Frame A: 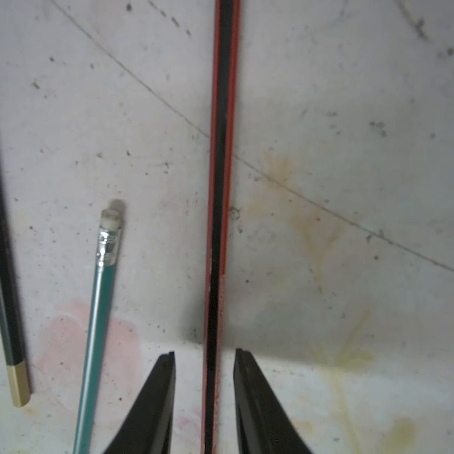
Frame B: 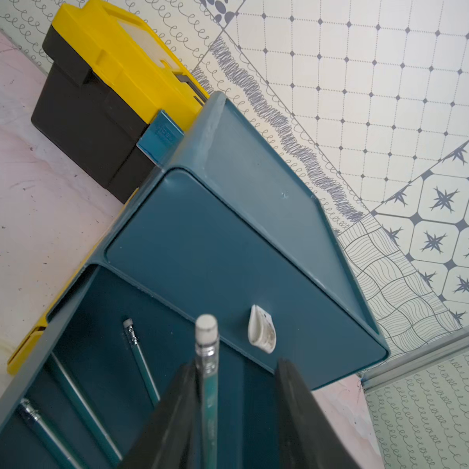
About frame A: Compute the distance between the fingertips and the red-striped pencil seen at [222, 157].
Around 7.2 cm, I'd say.
